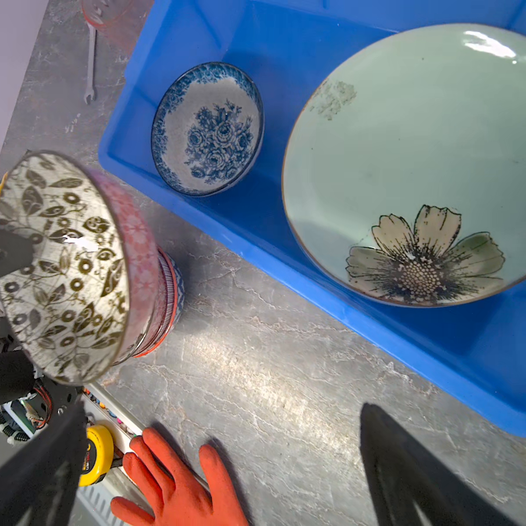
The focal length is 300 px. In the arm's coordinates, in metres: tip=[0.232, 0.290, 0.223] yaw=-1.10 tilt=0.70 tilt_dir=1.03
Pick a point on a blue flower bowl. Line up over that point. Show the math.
Blue flower bowl: pixel (209, 130)
Going straight down, the gripper lands at: (309, 332)
Offset right in the image ≈ -0.094 m
Offset up in the image ≈ 0.199 m
Image right, in the arm's axes = (cos(yaw), sin(yaw)) = (cos(-1.10), sin(-1.10)) = (0.454, -0.891)
Image up, in the arm's axes = (-sin(yaw), cos(yaw)) = (0.891, 0.454)
Move = offset right × image right + offset up × image up = -0.094 × (0.454, -0.891) + 0.199 × (0.891, 0.454) = (0.135, 0.174) m
Target = tip + move = (0.232, 0.290) + (0.135, 0.174) = (0.367, 0.464) m
Distance to move = √(0.135² + 0.174²) = 0.220 m
Lined up before moving (within 0.02 m)? 0.220 ≥ 0.02, so no
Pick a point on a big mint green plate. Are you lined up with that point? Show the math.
Big mint green plate: pixel (444, 151)
Going straight down, the gripper lands at: (309, 332)
Offset right in the image ≈ 0.108 m
Offset up in the image ≈ 0.138 m
Image right, in the arm's axes = (cos(yaw), sin(yaw)) = (cos(-1.10), sin(-1.10)) = (0.454, -0.891)
Image up, in the arm's axes = (-sin(yaw), cos(yaw)) = (0.891, 0.454)
Move = offset right × image right + offset up × image up = 0.108 × (0.454, -0.891) + 0.138 × (0.891, 0.454) = (0.172, -0.034) m
Target = tip + move = (0.232, 0.290) + (0.172, -0.034) = (0.404, 0.256) m
Distance to move = √(0.172² + (-0.034)²) = 0.175 m
Lined up (within 0.02 m)? 0.175 ≥ 0.02, so no
